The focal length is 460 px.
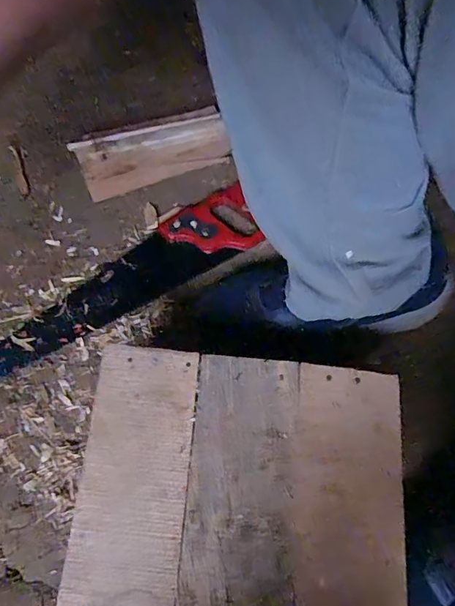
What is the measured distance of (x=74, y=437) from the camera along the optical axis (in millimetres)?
484

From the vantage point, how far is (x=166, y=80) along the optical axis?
667 millimetres

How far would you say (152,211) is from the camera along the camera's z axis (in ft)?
1.981

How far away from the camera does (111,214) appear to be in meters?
0.613

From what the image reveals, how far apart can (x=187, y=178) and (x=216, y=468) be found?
0.404 m

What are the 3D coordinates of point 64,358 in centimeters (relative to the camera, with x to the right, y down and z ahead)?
(-19.4, 6.6, 52.2)

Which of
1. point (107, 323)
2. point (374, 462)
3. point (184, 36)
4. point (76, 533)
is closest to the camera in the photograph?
point (76, 533)

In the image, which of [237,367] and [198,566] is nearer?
[198,566]

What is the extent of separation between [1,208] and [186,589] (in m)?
0.524

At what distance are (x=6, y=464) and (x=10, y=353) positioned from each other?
126 mm

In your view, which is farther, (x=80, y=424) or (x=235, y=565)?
(x=80, y=424)

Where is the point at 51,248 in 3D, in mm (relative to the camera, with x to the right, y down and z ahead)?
(-232, -72, 584)

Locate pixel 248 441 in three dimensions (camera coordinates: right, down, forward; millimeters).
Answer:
(17, 121, 393)

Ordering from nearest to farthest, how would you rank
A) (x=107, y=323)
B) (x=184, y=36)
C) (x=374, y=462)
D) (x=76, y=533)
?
(x=76, y=533) → (x=374, y=462) → (x=107, y=323) → (x=184, y=36)

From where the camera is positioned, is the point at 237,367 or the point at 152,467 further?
the point at 237,367

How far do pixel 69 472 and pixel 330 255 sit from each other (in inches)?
13.62

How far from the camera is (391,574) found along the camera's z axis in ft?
1.188

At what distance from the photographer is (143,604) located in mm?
335

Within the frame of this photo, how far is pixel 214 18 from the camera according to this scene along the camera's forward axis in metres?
0.241

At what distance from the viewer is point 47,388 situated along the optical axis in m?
0.505

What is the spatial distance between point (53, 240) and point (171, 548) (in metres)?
0.414

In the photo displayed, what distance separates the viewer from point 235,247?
59.2cm
